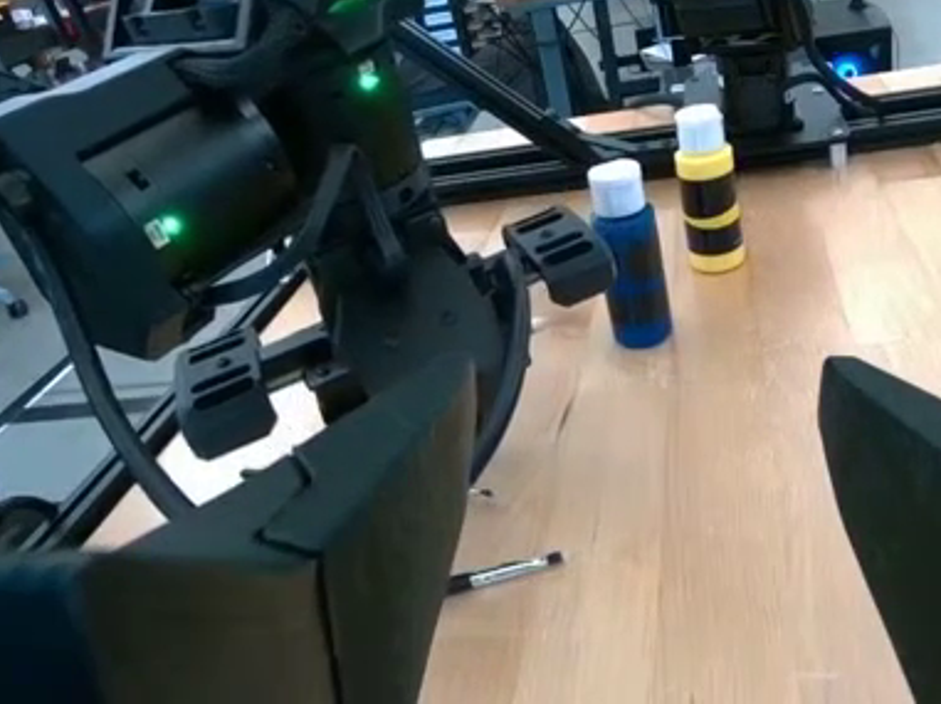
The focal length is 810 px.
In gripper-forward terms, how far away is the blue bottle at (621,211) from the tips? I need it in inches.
11.4 inches.
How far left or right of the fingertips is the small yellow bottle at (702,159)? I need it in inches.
Right: 2.3 inches.
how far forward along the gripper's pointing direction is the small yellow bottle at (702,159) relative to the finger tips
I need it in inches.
14.1 inches.
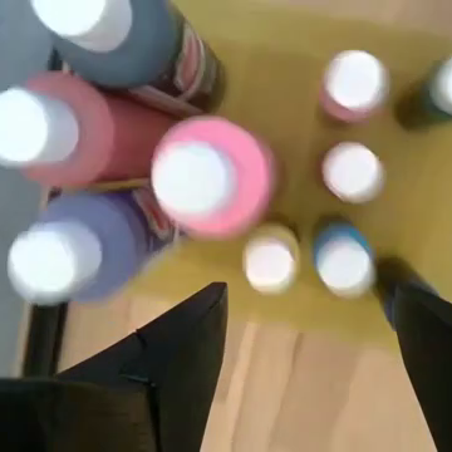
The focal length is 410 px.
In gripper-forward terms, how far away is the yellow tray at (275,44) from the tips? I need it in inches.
8.7 inches.
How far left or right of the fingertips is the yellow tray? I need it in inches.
Left: 0.3 inches.
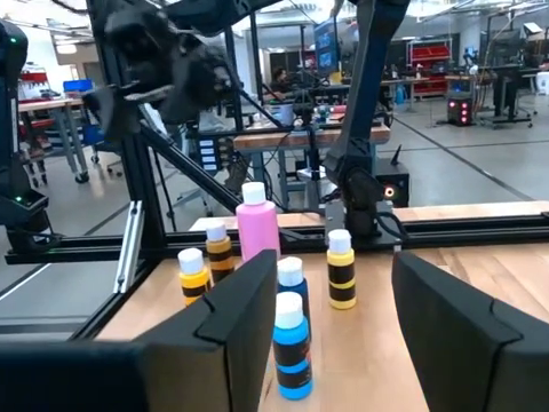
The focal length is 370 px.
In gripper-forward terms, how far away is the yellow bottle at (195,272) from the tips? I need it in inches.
11.0 inches.
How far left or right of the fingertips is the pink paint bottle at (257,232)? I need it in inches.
Left: 2.6 inches.
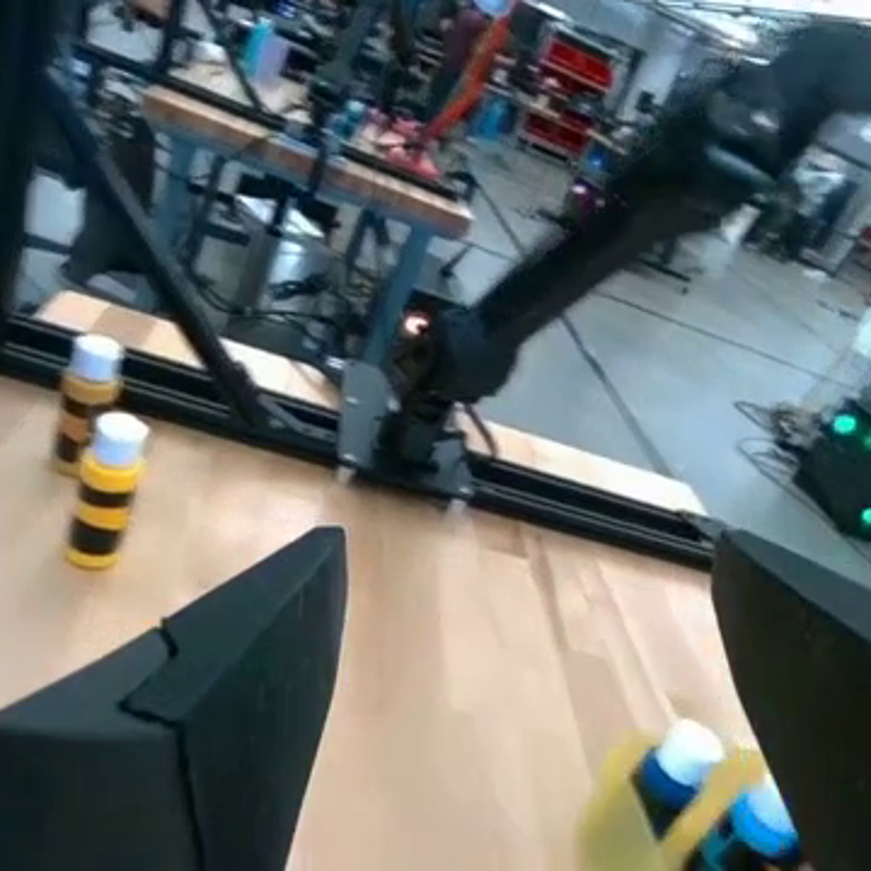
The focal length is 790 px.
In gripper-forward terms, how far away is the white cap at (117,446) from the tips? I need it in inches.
12.8 inches.
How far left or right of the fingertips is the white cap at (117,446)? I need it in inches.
Left: 8.4 inches.
